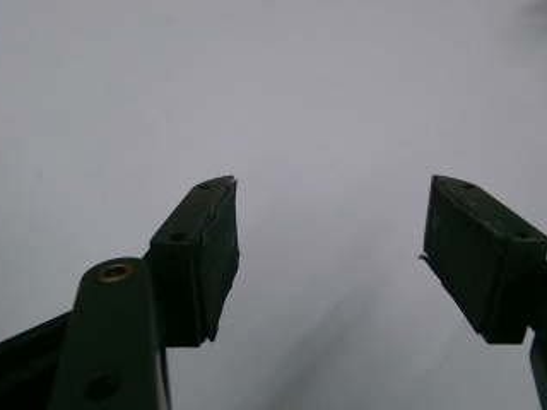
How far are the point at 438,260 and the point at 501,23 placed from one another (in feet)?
0.937

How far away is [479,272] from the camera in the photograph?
78 mm

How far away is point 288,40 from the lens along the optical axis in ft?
0.855

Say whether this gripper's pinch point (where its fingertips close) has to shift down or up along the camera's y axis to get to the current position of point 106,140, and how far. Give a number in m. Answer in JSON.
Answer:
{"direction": "up", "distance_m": 0.040}

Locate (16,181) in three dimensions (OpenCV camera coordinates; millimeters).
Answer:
(-120, -11, 184)

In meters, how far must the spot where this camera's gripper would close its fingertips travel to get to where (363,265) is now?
0.051

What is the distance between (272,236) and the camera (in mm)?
164

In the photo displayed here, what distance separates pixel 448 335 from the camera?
0.136 m

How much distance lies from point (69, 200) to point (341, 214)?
12.5 cm

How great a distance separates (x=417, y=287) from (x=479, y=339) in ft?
0.095

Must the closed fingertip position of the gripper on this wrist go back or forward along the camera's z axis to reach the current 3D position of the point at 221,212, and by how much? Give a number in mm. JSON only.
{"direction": "back", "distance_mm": 19}

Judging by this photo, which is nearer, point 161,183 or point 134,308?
point 134,308

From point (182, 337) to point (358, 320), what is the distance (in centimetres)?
8.1

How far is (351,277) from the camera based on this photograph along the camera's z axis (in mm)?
151

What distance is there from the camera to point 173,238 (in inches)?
3.05

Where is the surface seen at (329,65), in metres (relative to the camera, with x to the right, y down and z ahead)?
(0.037, -0.092, 0.242)

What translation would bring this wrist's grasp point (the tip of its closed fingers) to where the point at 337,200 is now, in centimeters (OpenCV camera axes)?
(1.0, -0.9, 6.4)

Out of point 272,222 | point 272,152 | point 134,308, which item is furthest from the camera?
point 272,152

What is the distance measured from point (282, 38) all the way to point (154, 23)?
0.093m

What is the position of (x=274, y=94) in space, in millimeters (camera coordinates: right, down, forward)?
(1, -66, 223)

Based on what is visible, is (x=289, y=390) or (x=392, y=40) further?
(x=392, y=40)

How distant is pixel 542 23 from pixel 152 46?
1.010 feet

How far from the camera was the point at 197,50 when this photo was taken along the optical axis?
0.252 m

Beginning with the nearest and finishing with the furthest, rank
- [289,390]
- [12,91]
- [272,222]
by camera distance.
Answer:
[289,390], [272,222], [12,91]

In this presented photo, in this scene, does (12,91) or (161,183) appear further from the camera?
(12,91)

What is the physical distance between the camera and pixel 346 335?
0.137m

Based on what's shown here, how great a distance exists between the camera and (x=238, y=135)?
20.3 centimetres
